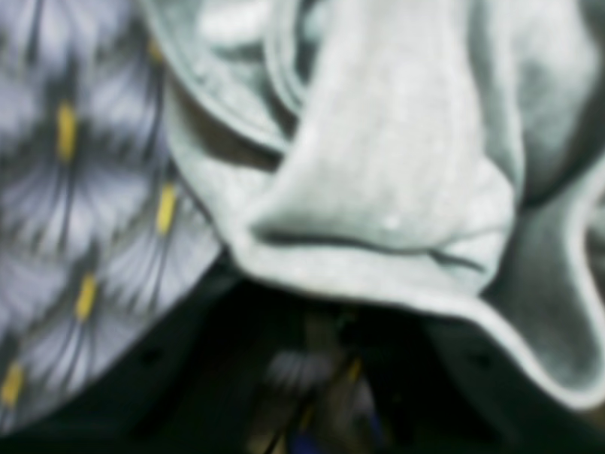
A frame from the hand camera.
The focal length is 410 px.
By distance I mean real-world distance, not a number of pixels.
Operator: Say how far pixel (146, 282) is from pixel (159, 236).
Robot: It comes to 0.5 in.
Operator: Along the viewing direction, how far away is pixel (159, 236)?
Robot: Its depth is about 3.7 in.
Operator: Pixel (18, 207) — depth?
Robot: That's 3.3 in.
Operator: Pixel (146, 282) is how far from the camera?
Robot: That's 3.9 in.
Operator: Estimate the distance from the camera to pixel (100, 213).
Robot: Roughly 3.5 in from the viewpoint.
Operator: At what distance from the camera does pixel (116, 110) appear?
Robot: Roughly 3.3 in from the viewpoint.
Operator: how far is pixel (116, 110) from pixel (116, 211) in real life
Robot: About 0.8 in apart.
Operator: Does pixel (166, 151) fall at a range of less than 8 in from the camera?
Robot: yes
